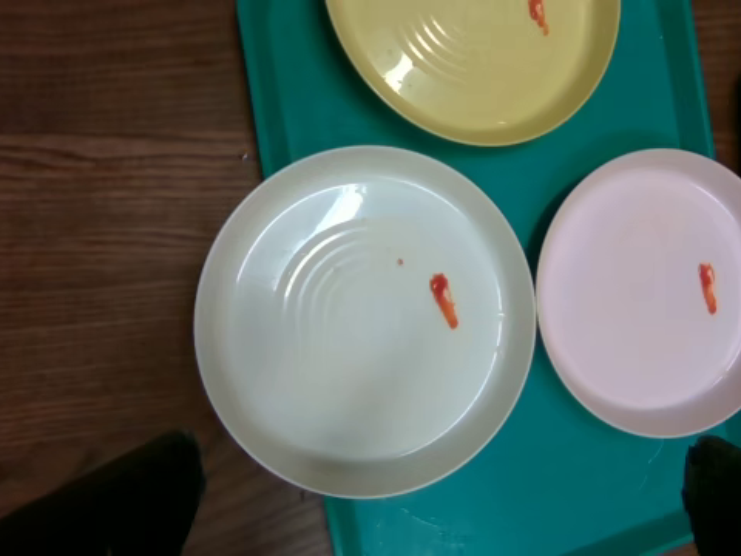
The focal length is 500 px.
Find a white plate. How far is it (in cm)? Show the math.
Location: (365, 318)
Endpoints: (365, 147), (365, 498)
Apparent size = 498 − 147 = 351 px
Physical size ≈ 18.4 cm
Depth = focal length × physical size / apparent size = 500 × 18.4 / 351 = 26.2 cm
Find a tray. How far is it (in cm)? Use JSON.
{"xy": [280, 93], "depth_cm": 28.3}
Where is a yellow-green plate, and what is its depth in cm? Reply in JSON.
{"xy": [473, 70], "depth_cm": 30.8}
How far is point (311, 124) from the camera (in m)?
0.29
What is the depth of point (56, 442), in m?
0.25
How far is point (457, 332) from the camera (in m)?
0.30
